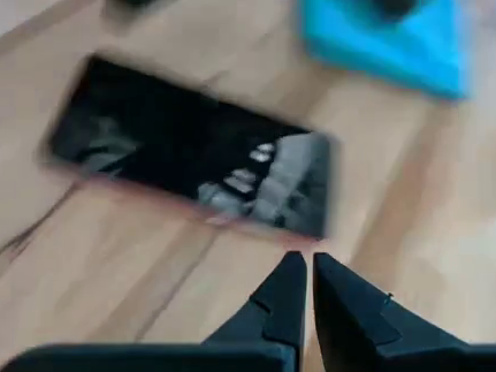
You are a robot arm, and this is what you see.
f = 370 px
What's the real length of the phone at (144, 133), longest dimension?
Approximately 5.5 inches

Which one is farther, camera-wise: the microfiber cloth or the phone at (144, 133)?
The microfiber cloth

